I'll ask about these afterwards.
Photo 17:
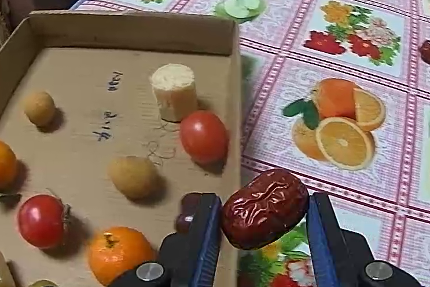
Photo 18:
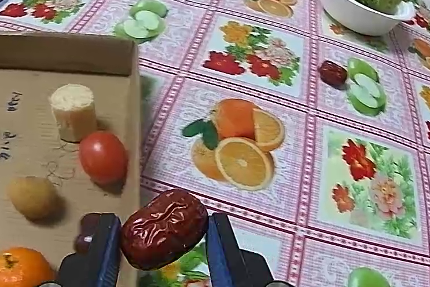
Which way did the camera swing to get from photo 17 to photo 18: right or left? right
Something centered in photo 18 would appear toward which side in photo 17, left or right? right
